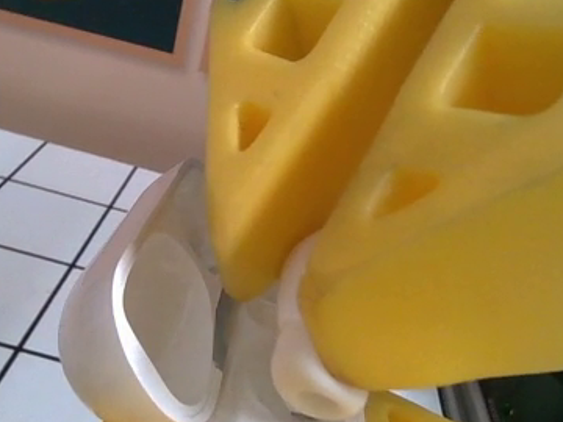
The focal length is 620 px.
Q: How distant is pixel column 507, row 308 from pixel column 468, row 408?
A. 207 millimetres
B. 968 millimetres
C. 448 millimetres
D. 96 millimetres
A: C.
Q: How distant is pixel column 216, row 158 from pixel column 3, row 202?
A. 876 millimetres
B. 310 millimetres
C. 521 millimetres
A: C.
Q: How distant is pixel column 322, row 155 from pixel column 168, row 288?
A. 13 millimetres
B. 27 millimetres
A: B.
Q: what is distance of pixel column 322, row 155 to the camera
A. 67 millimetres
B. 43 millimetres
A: A.
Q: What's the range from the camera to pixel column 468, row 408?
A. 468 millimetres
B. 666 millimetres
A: A.
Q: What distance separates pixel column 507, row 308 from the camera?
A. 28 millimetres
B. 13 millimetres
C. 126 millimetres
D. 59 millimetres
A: D.
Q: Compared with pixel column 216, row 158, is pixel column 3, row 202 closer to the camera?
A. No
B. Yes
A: A.
